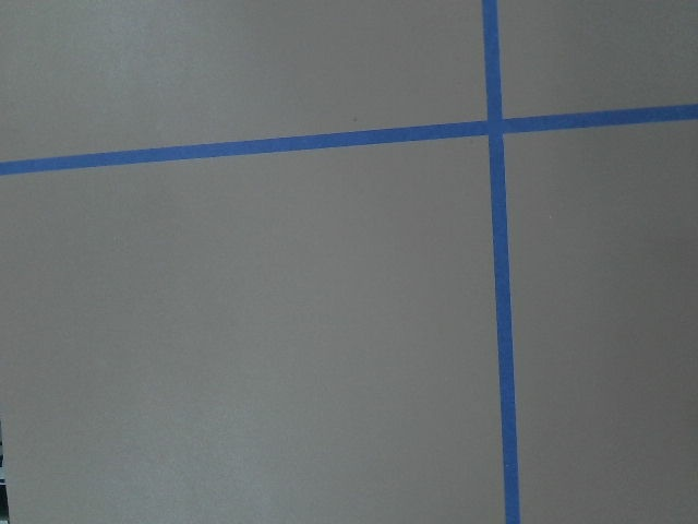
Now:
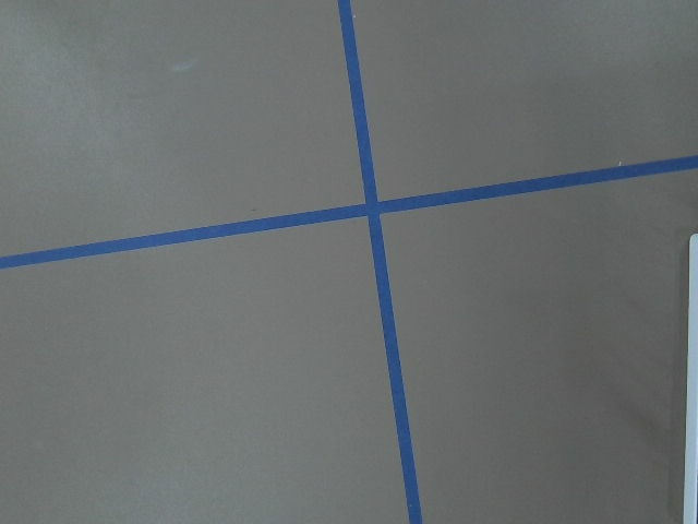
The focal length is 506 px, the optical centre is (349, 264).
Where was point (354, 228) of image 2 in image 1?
[472, 148]
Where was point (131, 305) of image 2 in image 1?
[208, 220]
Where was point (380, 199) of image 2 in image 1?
[504, 116]
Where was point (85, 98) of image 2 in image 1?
out of view
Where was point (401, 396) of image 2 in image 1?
[508, 345]
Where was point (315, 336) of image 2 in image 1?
[415, 271]
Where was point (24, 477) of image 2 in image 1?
[83, 399]
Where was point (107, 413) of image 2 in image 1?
[176, 337]
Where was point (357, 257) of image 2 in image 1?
[471, 182]
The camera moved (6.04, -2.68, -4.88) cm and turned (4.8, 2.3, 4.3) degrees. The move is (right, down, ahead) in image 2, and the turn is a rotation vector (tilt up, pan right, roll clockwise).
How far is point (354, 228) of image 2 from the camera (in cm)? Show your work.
Same point in image 1: (472, 148)
Lens distortion: small
With the camera's turn undone = (472, 148) rotated by (-4.8, -2.3, -4.3) degrees = (442, 185)
Disparity in x = 442 - 354 = 88 px
Pixels from centre = 442 - 349 = 93 px
Depth = (focal length * move right - pixels from centre * move ahead) / disparity = (506 * 6.04 - 93 * (-4.88)) / 88 = (3056.24 - (-453.84)) / 88 = 3510.08 / 88 = 39.9 cm
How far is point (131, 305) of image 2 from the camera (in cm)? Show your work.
Same point in image 1: (208, 220)
Lens distortion: small
With the camera's turn undone = (208, 220) rotated by (-4.8, -2.3, -4.3) degrees = (185, 274)
Disparity in x = 185 - 131 = 54 px
Pixels from centre = 185 - 349 = -164 px
Depth = (focal length * move right - pixels from centre * move ahead) / disparity = (506 * 6.04 - (-164) * (-4.88)) / 54 = (3056.24 - 800.32) / 54 = 2255.92 / 54 = 41.8 cm
